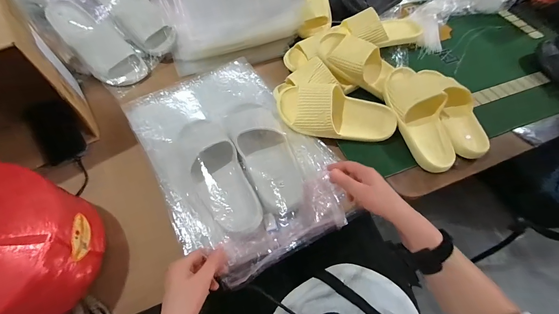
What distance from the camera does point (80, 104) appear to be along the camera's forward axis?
54.7cm

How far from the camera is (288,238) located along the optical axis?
0.48 metres

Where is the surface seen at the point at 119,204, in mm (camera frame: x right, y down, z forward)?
(-301, 90, 483)

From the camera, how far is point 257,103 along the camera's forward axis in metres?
0.61

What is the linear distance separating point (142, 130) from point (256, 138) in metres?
0.26

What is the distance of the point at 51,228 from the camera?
1.203 feet

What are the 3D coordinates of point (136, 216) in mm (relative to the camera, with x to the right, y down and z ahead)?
(-267, 111, 480)

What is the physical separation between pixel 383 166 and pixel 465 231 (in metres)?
0.97

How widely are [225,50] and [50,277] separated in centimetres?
61.4

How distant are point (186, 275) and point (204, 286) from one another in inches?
1.24

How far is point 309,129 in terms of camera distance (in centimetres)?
55.1

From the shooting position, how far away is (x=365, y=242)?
0.59 m

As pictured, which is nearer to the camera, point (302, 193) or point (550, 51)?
point (302, 193)

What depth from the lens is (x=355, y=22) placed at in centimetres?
70.8

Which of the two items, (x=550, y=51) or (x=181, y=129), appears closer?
(x=181, y=129)

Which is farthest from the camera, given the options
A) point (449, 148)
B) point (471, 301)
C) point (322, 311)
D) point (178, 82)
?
point (178, 82)

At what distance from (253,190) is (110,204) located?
271 mm

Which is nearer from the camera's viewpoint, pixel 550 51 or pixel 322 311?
pixel 322 311

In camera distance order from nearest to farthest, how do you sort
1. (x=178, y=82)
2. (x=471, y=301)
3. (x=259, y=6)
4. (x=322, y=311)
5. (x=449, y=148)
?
1. (x=471, y=301)
2. (x=322, y=311)
3. (x=449, y=148)
4. (x=178, y=82)
5. (x=259, y=6)

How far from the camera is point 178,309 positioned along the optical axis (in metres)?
0.34

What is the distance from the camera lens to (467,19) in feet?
2.78

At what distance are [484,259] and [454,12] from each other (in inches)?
43.41

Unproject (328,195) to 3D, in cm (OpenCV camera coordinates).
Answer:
(9.7, 7.6, 50.7)
